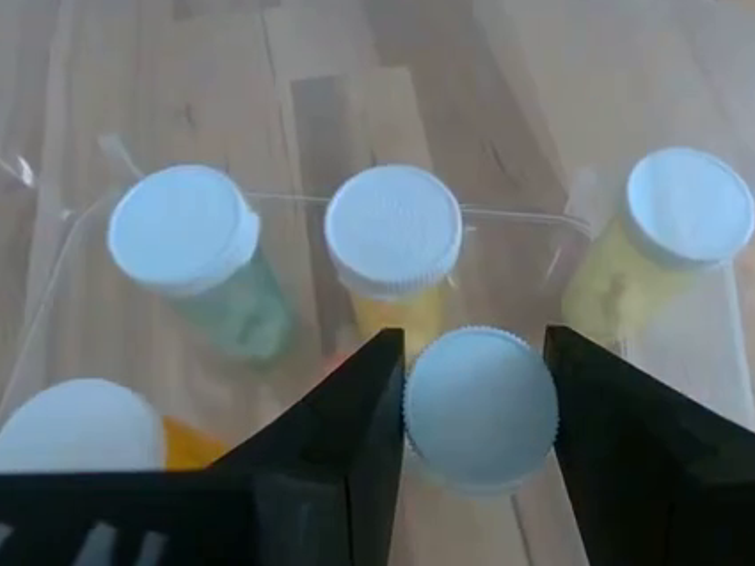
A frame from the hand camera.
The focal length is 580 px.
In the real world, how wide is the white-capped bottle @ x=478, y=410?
0.9 in
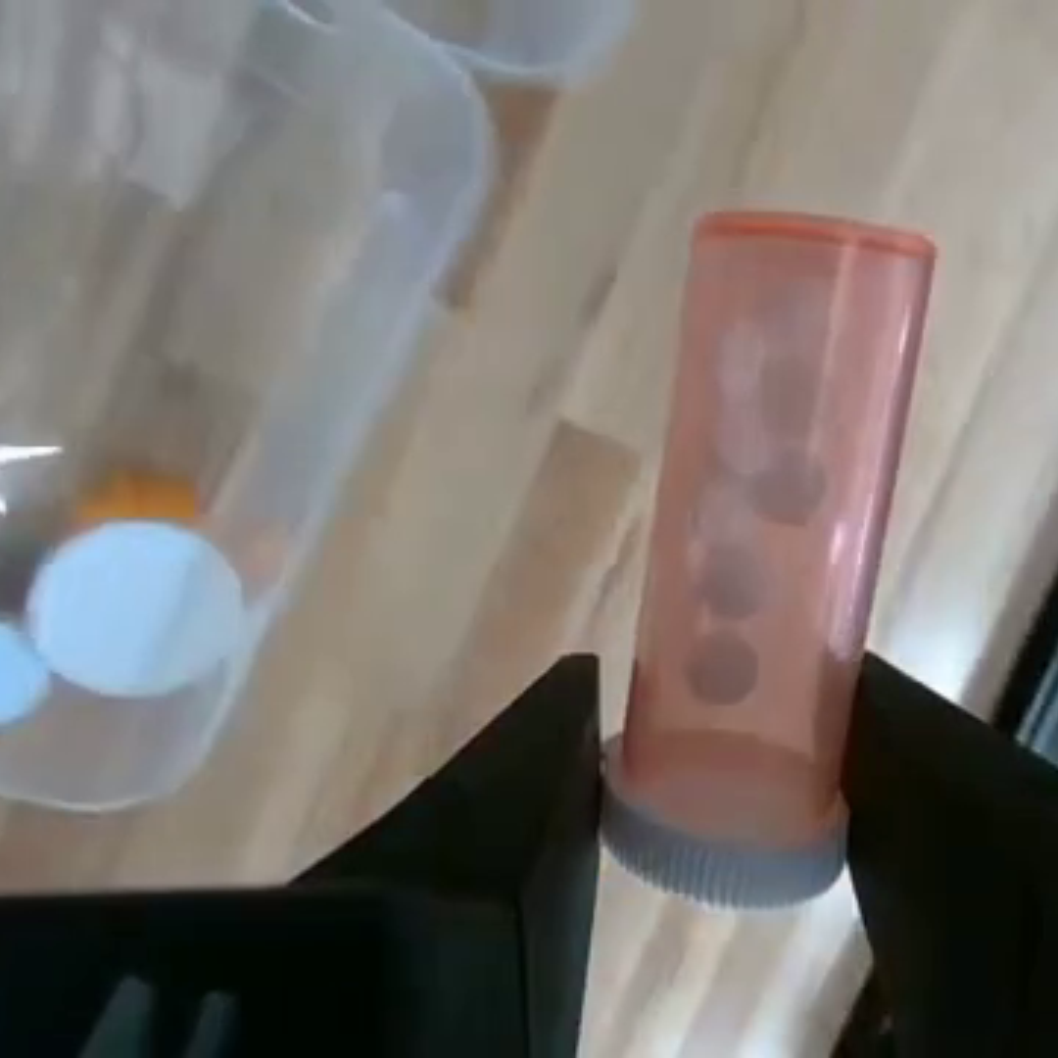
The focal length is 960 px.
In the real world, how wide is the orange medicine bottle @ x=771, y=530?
0.8 in
